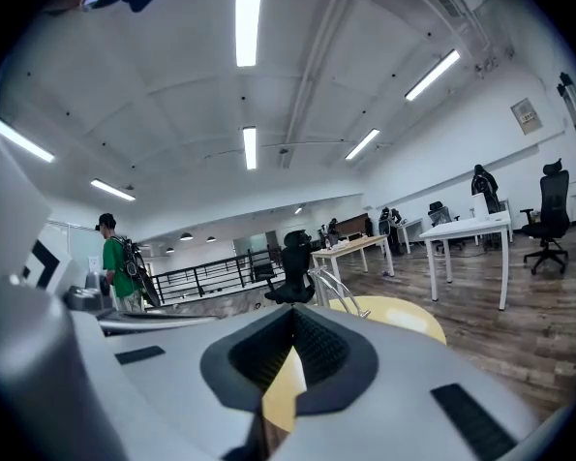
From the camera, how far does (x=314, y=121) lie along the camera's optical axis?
288.4 cm

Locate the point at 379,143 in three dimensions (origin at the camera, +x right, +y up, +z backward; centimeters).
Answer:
(258.2, 246.6, -336.1)

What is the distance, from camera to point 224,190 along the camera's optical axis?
4.143 m

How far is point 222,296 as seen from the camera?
3706 mm

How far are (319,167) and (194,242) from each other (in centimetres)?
528.2

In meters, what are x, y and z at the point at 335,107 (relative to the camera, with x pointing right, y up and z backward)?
(0.994, 2.621, -2.497)

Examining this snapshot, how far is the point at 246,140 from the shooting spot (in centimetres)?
220.6

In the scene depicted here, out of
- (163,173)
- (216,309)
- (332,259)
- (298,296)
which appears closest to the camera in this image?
(298,296)

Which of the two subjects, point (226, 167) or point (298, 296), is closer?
point (298, 296)

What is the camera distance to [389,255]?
2240 millimetres

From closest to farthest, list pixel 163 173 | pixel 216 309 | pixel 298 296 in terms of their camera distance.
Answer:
pixel 298 296
pixel 216 309
pixel 163 173

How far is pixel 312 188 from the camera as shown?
4.708 meters

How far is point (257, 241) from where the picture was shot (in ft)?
17.347

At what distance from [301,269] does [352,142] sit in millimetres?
3796

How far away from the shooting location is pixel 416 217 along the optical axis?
332.6cm

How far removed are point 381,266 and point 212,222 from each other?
4.703 m

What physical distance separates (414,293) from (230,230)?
17.358 ft

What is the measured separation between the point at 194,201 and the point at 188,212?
363 millimetres

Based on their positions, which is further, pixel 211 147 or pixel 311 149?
pixel 311 149

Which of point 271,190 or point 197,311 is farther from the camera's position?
point 271,190

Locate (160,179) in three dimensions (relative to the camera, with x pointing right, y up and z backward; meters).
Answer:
(-4.038, 1.611, -3.644)

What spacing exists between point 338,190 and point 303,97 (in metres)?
3.208

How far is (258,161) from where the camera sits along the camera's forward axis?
411.9cm
